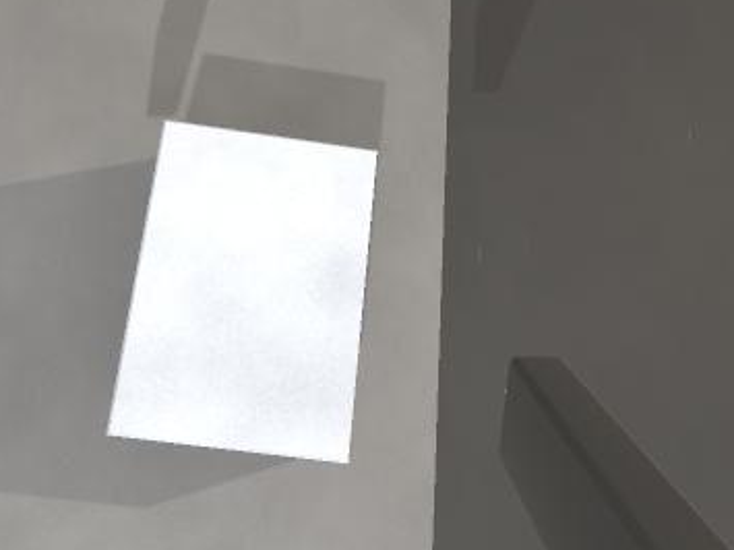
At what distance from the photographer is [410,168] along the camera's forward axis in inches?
7.60

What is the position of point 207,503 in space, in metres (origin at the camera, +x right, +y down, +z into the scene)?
(-0.046, 0.065, 0.164)

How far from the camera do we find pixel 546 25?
0.21m

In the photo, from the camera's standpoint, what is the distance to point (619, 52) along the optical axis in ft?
0.72

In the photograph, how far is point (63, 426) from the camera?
158 millimetres

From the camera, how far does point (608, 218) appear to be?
0.21m

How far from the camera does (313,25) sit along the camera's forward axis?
194 millimetres

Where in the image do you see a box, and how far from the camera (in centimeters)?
(247, 294), 14.8 centimeters

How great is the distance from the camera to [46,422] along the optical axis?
0.16 m

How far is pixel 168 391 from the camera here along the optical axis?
140mm
